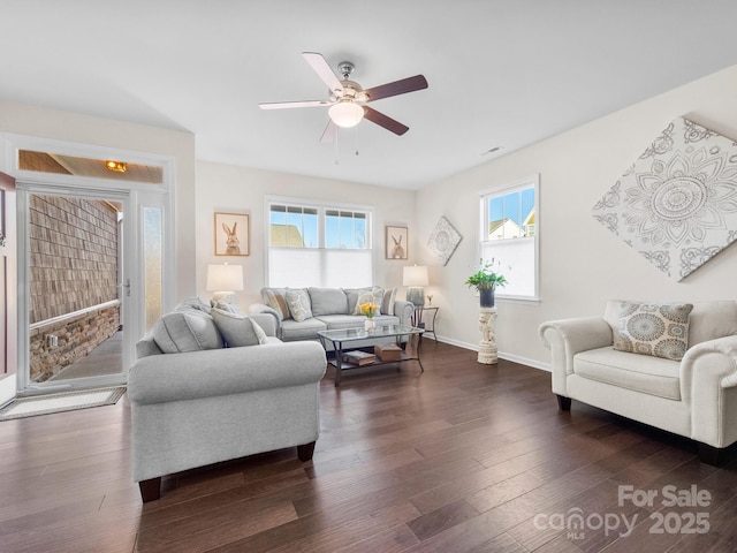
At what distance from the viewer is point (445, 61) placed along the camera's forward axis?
2.46 metres

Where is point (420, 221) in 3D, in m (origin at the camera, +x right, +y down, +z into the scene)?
(0.96, -1.00, 6.12)

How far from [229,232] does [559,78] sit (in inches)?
166

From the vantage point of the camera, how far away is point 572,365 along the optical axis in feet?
8.72

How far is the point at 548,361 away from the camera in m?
3.86

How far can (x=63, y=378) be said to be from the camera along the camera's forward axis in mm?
3355

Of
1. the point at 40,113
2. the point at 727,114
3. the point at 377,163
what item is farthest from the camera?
the point at 377,163

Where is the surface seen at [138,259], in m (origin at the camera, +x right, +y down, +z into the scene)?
(-2.45, -0.18, 3.56)

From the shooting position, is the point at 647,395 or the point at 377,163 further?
the point at 377,163

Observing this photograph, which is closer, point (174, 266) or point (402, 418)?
point (402, 418)

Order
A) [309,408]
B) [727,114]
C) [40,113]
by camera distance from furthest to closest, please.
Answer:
1. [40,113]
2. [727,114]
3. [309,408]

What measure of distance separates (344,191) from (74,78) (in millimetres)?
3560

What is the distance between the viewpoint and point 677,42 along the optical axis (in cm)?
226

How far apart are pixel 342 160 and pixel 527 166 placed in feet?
7.86

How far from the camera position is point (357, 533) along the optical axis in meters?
1.44

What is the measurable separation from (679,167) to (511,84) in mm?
1563

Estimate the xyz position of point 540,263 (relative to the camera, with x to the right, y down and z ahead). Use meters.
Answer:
(2.05, -0.16, 3.97)

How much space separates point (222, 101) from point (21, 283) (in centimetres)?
255

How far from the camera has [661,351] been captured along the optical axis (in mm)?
2408

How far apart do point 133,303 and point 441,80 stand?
12.2ft

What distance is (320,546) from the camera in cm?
137

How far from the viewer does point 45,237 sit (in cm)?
334

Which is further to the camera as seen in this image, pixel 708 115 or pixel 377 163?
pixel 377 163
